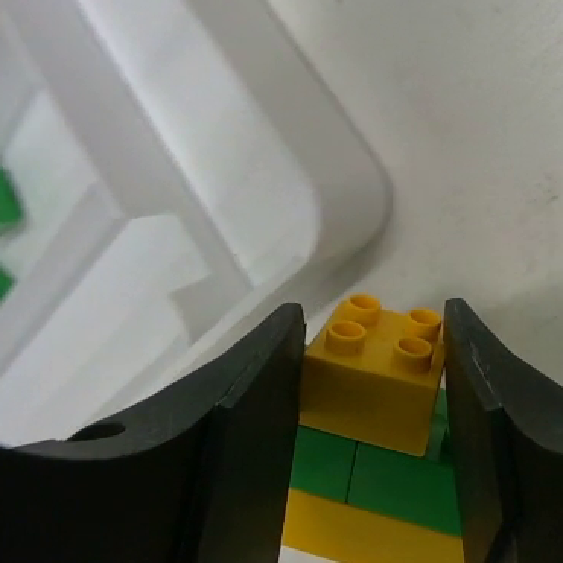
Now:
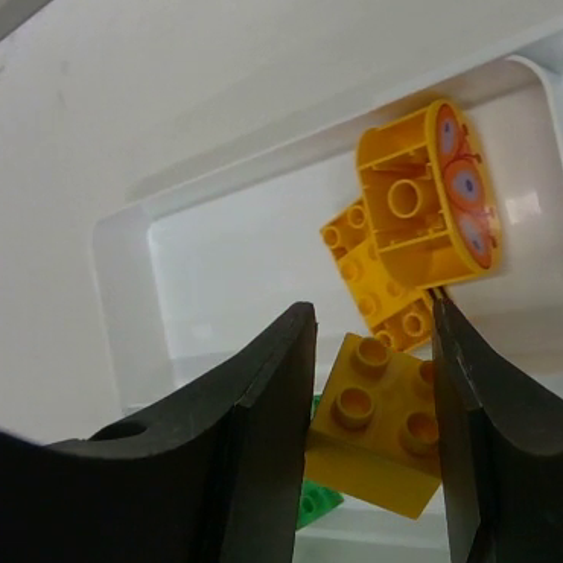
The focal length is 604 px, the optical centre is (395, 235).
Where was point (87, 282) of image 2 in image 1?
out of view
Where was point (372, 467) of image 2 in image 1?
moved
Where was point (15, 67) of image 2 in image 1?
out of view
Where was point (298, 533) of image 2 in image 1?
on the gripper
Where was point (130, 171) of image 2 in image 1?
out of view
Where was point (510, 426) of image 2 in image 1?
on the gripper
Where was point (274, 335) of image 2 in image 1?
on the gripper
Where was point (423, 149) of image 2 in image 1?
out of view
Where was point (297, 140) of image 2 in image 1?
out of view
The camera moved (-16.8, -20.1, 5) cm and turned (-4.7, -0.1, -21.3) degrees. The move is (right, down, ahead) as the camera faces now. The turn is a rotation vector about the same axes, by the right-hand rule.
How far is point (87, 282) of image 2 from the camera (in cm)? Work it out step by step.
Same point in image 1: out of view, so can't triangulate
Estimated depth ≈ 39.3 cm
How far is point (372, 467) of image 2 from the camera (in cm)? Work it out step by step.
Same point in image 1: it moved, so can't triangulate
Estimated depth ≈ 13.1 cm
